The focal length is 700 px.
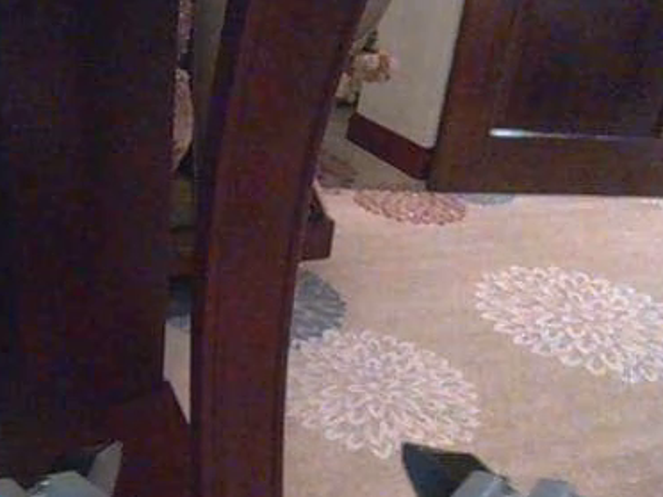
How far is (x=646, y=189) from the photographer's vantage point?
82.45 inches

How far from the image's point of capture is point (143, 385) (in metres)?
0.90

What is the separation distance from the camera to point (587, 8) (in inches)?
70.46

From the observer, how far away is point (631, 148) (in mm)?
2018

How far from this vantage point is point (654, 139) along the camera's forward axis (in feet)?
6.66

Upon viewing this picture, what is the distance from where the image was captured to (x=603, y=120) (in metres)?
1.96

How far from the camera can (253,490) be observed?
54.8 centimetres

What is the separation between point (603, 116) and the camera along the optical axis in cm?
195.5

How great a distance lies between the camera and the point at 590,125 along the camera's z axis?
195.1 centimetres
